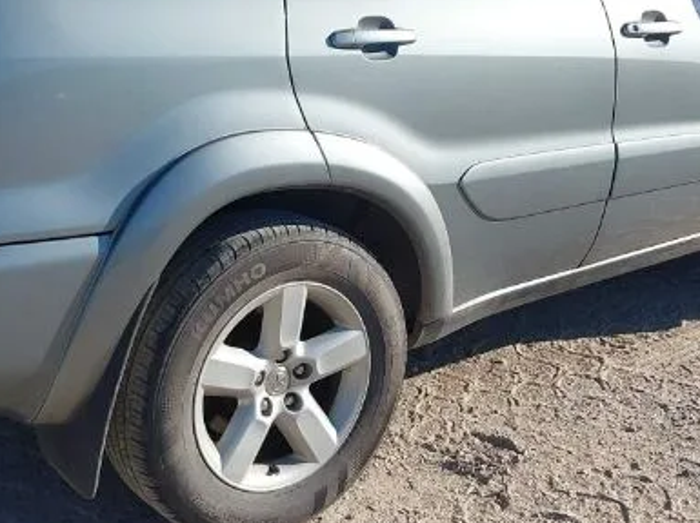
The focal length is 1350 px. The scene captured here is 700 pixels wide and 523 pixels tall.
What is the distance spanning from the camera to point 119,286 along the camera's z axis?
2.94m

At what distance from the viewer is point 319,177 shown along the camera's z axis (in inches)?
125

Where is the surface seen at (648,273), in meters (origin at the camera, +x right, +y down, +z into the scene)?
(1.15, 0.04, 5.21)

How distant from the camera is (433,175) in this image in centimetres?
343

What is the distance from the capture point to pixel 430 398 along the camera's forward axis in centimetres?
413

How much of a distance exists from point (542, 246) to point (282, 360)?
3.05 feet

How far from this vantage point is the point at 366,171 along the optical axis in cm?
324

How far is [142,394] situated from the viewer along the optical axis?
3065mm

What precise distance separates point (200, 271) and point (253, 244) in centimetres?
14

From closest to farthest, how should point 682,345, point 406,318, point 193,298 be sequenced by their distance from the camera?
1. point 193,298
2. point 406,318
3. point 682,345

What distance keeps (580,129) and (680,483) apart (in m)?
0.99

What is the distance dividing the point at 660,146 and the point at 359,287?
119cm

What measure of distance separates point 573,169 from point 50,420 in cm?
160

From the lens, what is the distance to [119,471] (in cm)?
321

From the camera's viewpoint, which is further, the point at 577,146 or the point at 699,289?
the point at 699,289

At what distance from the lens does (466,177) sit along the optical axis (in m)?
3.51

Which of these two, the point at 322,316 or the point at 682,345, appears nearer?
the point at 322,316

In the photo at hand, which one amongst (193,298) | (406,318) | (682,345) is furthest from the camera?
(682,345)

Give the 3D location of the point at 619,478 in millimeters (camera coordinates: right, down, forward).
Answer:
(721, 578, 3679)

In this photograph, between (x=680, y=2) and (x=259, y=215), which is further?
(x=680, y=2)

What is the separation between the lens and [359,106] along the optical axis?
10.7ft

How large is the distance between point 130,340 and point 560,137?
1.38 m

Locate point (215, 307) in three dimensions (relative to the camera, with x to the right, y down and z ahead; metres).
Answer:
(-0.31, 0.10, 3.08)
